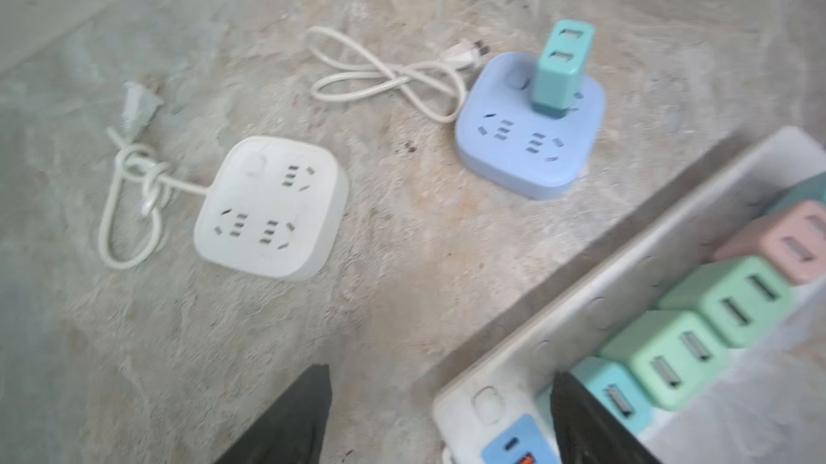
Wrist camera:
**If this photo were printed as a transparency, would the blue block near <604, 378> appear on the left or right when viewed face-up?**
right

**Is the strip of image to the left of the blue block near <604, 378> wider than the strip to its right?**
yes

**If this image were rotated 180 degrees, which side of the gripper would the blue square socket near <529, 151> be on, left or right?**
left

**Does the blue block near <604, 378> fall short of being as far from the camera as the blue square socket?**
yes

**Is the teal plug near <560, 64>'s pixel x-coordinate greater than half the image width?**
yes

